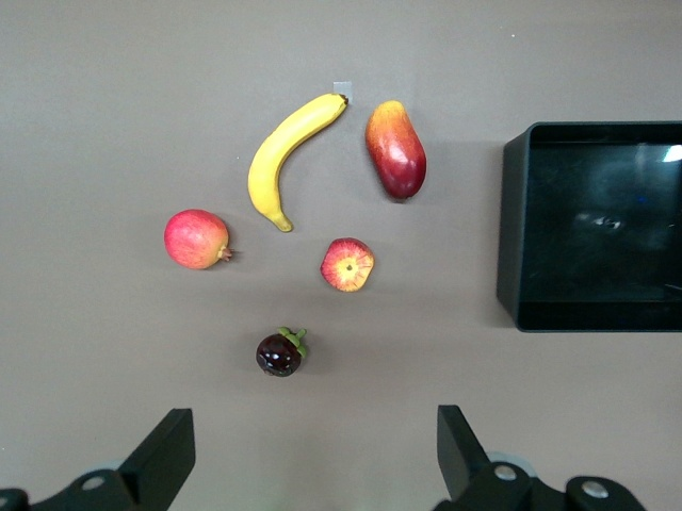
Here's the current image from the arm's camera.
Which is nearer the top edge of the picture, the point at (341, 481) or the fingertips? The fingertips
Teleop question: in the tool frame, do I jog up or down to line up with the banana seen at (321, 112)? Up
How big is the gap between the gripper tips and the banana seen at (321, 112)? Approximately 16.6 inches
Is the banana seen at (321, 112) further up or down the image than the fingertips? Up
